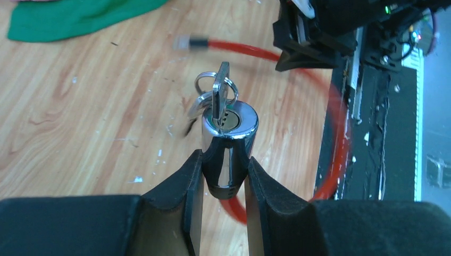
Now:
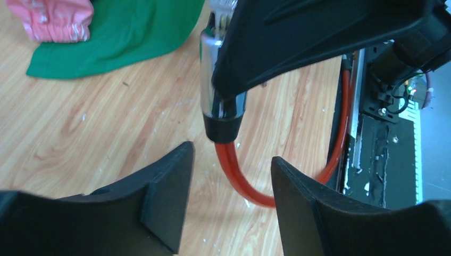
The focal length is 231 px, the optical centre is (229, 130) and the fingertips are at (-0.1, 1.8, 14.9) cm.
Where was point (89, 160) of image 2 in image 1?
[85, 123]
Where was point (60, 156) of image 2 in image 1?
[56, 119]
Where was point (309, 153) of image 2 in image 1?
[308, 107]
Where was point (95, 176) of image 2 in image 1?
[93, 138]
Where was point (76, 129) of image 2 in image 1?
[68, 92]
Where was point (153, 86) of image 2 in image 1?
[144, 44]
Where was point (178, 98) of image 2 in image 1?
[171, 56]
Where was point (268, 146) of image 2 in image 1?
[266, 101]
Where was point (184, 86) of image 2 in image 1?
[176, 43]
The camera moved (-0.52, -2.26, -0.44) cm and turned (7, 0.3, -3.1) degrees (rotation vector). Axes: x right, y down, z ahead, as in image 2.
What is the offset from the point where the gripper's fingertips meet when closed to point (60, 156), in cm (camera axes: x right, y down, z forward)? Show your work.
Same point in image 1: (56, 119)
Lens distortion: small
Without the rotation = (56, 119) rotated by (-7, -0.3, 3.1) degrees = (54, 138)
Disparity in y = 138 − 156 = -18 px
Pixels from centre = 138 − 130 = 8 px
Depth = (focal length × move down − pixels from centre × move ahead) ÷ disparity = (231 × (-2.26) − 8 × (-0.44)) ÷ (-18) = (-522.06 − (-3.52)) ÷ (-18) = -518.54 ÷ (-18) = 28.8 cm
Right of the camera ≈ -21.4 cm
Down from the camera ≈ 3.2 cm
From the fingertips = (right, down, depth) − fingertips = (-21.4, 3.2, 28.8) − (-0.1, 1.8, 14.9) = (-21.3, 1.4, 13.9) cm
Would the fingertips close on that exact spot? no
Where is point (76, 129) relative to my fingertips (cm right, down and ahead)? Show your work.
Same point in image 1: (68, 92)
Lens distortion: small
Without the rotation = (68, 92) rotated by (-7, -0.3, 3.1) degrees = (70, 112)
Disparity in y = 112 − 129 = -17 px
Pixels from centre = 112 − 130 = -18 px
Depth = (focal length × move down − pixels from centre × move ahead) ÷ disparity = (231 × (-2.26) − (-18) × (-0.44)) ÷ (-17) = (-522.06 − 7.92) ÷ (-17) = -529.98 ÷ (-17) = 31.2 cm
Right of the camera ≈ -20.9 cm
Down from the camera ≈ -0.1 cm
From the fingertips = (right, down, depth) − fingertips = (-20.9, -0.1, 31.2) − (-0.1, 1.8, 14.9) = (-20.8, -1.9, 16.3) cm
Would the fingertips close on that exact spot? no
